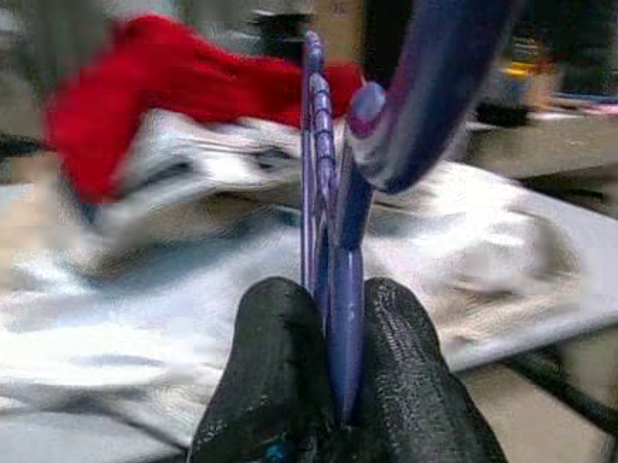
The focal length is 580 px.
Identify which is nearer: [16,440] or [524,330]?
[16,440]

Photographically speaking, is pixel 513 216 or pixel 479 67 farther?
pixel 513 216

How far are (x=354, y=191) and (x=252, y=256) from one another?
0.346 meters

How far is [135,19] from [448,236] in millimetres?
307

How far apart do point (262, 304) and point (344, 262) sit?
0.52 inches

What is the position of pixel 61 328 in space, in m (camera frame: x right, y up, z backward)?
(-0.171, -0.068, -0.387)

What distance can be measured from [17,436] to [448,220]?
14.23 inches

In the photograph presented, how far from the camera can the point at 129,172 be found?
360mm

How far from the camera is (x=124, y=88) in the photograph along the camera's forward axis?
16.90 inches

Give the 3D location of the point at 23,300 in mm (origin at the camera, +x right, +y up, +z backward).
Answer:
(-206, -50, -403)

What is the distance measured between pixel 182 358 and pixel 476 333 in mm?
232

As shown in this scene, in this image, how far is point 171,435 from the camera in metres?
0.319

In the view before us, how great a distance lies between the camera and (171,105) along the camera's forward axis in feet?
1.275

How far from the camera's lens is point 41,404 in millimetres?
356

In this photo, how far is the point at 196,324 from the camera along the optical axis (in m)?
0.368

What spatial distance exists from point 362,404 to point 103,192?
38.4 centimetres

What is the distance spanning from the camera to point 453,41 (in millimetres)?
56

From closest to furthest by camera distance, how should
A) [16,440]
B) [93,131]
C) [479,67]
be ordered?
[479,67], [16,440], [93,131]

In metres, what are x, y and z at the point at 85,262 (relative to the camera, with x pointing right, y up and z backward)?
(-0.154, -0.021, -0.389)

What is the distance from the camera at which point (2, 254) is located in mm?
468

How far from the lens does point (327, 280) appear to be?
3.46 inches

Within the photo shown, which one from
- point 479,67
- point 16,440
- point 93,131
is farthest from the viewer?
point 93,131

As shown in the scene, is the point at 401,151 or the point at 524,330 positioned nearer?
the point at 401,151
